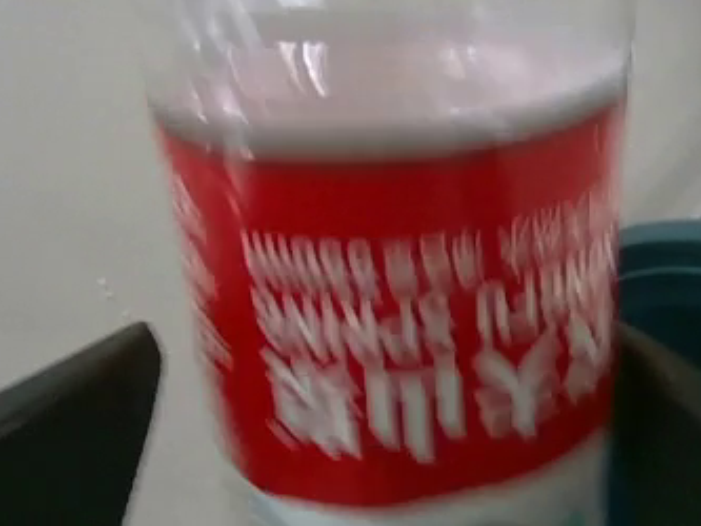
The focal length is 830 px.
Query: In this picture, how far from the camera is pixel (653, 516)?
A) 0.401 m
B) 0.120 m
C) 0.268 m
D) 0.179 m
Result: B
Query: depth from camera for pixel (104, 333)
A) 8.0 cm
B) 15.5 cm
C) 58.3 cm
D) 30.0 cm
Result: C
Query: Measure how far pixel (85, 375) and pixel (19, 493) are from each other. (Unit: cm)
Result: 2.3 cm
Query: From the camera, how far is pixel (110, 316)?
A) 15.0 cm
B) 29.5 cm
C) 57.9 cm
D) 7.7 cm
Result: C
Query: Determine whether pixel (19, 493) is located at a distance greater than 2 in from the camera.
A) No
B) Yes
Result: B
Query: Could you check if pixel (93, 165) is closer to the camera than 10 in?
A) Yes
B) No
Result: B
